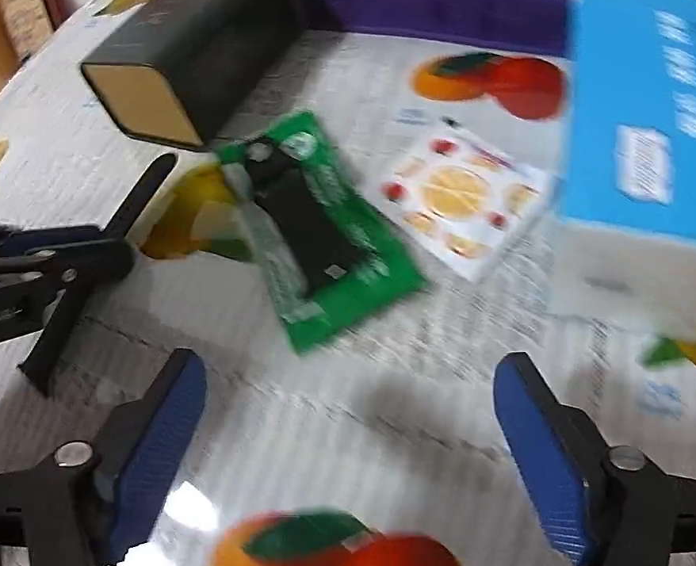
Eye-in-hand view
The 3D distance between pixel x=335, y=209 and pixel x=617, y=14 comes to 0.148 m.
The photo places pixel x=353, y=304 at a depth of 0.180 m.
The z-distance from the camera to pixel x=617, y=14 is 0.158 m.
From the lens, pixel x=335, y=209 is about 0.201 m away.
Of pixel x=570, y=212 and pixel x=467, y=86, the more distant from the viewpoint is pixel x=467, y=86.
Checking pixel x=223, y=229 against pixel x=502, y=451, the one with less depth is pixel x=502, y=451.
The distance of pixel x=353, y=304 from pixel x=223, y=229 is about 0.078 m.
